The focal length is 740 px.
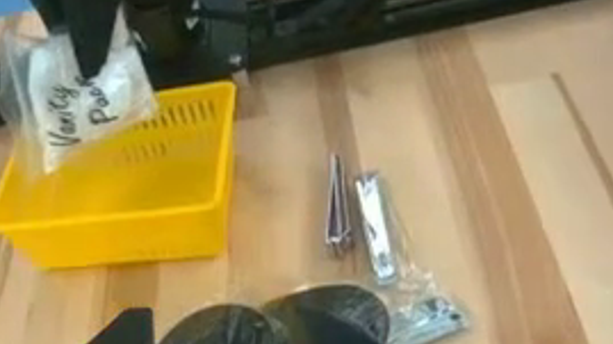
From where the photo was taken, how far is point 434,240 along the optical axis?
0.437 m

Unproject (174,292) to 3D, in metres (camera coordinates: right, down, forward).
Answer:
(-0.081, 0.073, 0.439)

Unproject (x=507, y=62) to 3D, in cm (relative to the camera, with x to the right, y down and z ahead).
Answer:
(13.1, -7.3, 53.7)

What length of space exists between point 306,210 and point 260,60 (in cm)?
16.1

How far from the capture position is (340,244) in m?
0.440

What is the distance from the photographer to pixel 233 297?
16.93 inches

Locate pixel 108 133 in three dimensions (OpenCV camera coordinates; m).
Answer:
(-0.120, -0.023, 0.432)

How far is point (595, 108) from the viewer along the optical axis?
0.491m

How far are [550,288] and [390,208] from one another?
100mm

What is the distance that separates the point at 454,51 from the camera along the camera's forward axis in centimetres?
55.8

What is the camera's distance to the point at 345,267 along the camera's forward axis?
43.4cm

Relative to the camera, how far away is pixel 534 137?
0.483 meters

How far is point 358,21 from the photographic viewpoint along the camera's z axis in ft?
1.874

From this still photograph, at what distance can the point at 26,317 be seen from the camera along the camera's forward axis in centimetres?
44.4

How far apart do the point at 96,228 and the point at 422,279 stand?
0.620ft

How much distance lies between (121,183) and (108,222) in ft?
0.303

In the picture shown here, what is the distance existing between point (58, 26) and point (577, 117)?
1.041 feet

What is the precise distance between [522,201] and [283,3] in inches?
10.33
